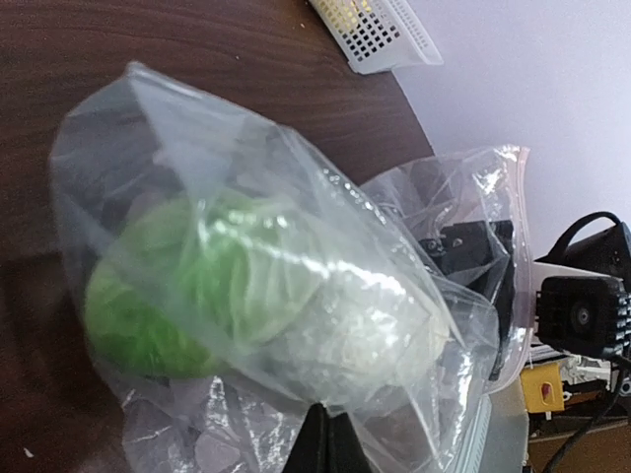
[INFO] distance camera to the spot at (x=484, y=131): 64.2 cm.
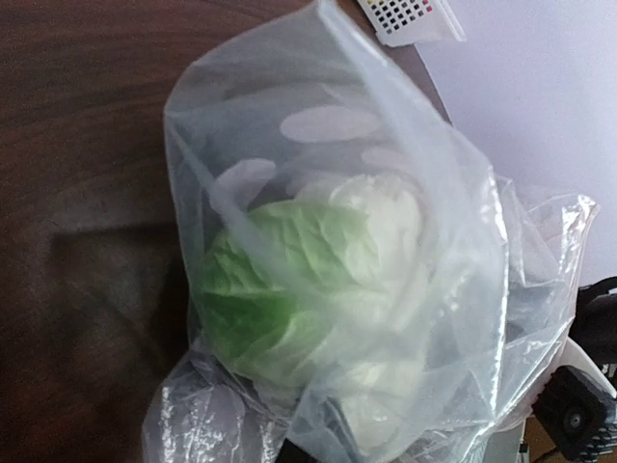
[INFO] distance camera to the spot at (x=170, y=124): 13.5 cm.
